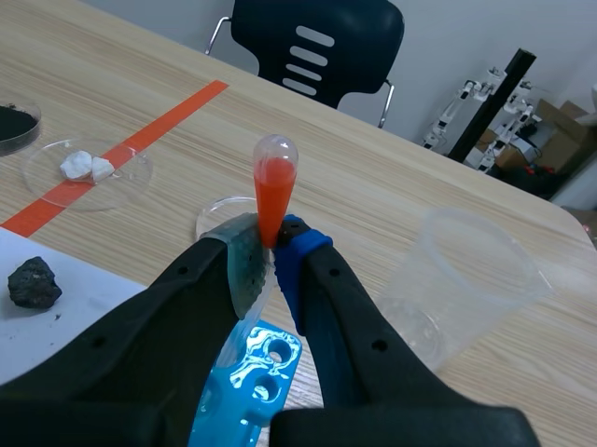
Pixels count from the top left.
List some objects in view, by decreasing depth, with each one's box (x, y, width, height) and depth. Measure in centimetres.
cardboard box: [535, 100, 62, 74], 180.0 cm
cardboard box: [476, 129, 52, 42], 177.5 cm
black chair: [205, 0, 199, 128], 96.8 cm
clear petri dish: [0, 89, 41, 67], 30.2 cm
clear plastic cup: [196, 196, 80, 171], 30.0 cm
clear petri dish: [196, 196, 61, 43], 30.0 cm
black powder: [0, 104, 39, 52], 29.1 cm
white chunk: [91, 157, 24, 26], 28.1 cm
white chunk: [60, 151, 32, 30], 27.2 cm
clear petri dish: [22, 138, 130, 73], 27.0 cm
clear plastic cup: [376, 209, 175, 161], 23.3 cm
black rock: [8, 256, 54, 53], 19.6 cm
white paper sheet: [0, 228, 145, 157], 19.0 cm
blue plastic tray: [188, 320, 114, 127], 13.4 cm

